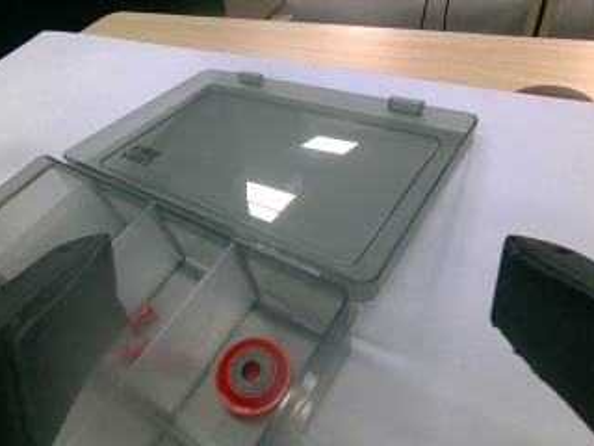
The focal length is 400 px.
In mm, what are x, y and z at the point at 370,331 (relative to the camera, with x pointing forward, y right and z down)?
(165, 29, 44)

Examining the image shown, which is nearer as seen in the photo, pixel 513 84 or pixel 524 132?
pixel 524 132

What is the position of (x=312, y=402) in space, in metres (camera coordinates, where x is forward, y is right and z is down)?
(0.149, 0.006, 0.066)

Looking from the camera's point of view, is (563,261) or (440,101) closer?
(563,261)

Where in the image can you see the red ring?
[251, 372]

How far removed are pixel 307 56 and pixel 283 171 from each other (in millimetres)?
176

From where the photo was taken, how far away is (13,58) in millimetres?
432

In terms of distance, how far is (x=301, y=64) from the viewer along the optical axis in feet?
1.01

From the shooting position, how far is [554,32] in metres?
1.39

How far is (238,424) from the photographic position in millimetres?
147

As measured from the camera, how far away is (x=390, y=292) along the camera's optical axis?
0.571 feet

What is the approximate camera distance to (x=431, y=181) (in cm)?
20.5

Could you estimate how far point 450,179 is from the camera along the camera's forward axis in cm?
20.9

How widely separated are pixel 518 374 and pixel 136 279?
15.5 cm

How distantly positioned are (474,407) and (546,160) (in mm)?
130

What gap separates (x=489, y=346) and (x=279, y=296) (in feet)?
0.27

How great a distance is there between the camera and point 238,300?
166mm

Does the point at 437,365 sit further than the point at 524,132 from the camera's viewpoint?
No
